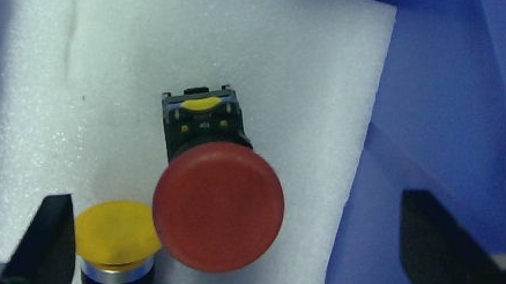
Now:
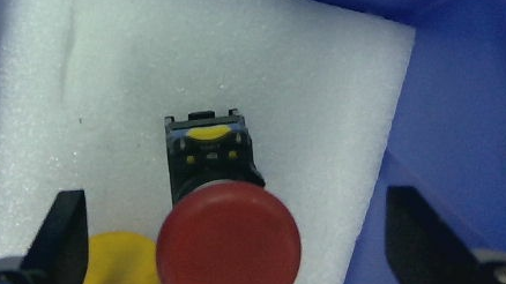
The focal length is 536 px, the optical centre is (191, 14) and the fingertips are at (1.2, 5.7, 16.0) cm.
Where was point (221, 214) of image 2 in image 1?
[210, 171]
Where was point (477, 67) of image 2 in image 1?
[450, 42]
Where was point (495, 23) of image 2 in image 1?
[463, 0]
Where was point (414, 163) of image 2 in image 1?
[393, 132]
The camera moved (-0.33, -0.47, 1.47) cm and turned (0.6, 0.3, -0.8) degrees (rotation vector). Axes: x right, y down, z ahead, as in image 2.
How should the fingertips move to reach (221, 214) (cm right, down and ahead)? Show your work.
In image 1: (210, 171)
Lens distortion: small
Without the rotation = (210, 171) rotated by (-0.6, -0.3, 0.8) degrees = (205, 177)
Disparity in y = 177 − 214 = -37 px
Pixels from centre = 177 − 14 = 163 px
Depth = (focal length × move down − pixels from centre × move ahead) ÷ disparity = (536 × (-0.47) − 163 × 1.47) ÷ (-37) = (-251.92 − 239.61) ÷ (-37) = -491.53 ÷ (-37) = 13.3 cm
Right of the camera = (x − centre x) × depth ÷ focal length = (221 − 191) × 13.3 ÷ 536 = 0.7 cm
Down from the camera = (y − centre y) × depth ÷ focal length = (214 − 14) × 13.3 ÷ 536 = 5.0 cm
Offset = (right, down, depth) − fingertips = (0.7, 5.0, 13.3) − (1.2, 5.7, 16.0) = (-0.5, -0.7, -2.7) cm
Would closing now pinch that exact spot? maybe
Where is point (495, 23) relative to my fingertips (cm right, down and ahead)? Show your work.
In image 1: (463, 0)
Lens distortion: small
Without the rotation = (463, 0) rotated by (-0.6, -0.3, 0.8) degrees = (460, 9)
Disparity in x = 460 − 495 = -35 px
Pixels from centre = 460 − 191 = 269 px
Depth = (focal length × move right − pixels from centre × move ahead) ÷ disparity = (536 × (-0.33) − 269 × 1.47) ÷ (-35) = (-176.88 − 395.43) ÷ (-35) = -572.31 ÷ (-35) = 16.4 cm
Right of the camera = (x − centre x) × depth ÷ focal length = (495 − 191) × 16.4 ÷ 536 = 9.3 cm
Down from the camera = (y − centre y) × depth ÷ focal length = (23 − 14) × 16.4 ÷ 536 = 0.3 cm
Offset = (right, down, depth) − fingertips = (9.3, 0.3, 16.4) − (1.2, 5.7, 16.0) = (8.1, -5.4, 0.4) cm
Would closing now pinch that exact spot? no
